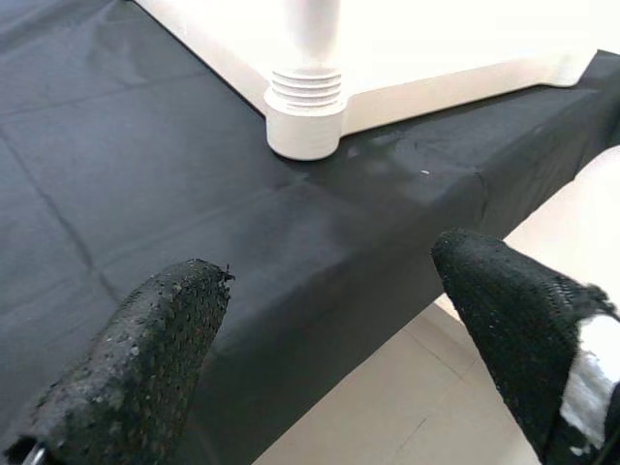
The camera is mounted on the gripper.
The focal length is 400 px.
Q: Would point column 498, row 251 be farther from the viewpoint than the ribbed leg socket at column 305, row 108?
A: No
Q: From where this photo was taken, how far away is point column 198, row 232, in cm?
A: Approx. 21.4 centimeters
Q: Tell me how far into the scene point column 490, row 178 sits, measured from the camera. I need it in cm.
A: Approx. 29.8 centimeters
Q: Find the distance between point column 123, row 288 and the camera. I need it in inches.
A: Approx. 7.1 inches
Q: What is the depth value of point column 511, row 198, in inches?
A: Approx. 13.2 inches
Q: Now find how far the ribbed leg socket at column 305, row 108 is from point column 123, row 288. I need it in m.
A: Approx. 0.154 meters
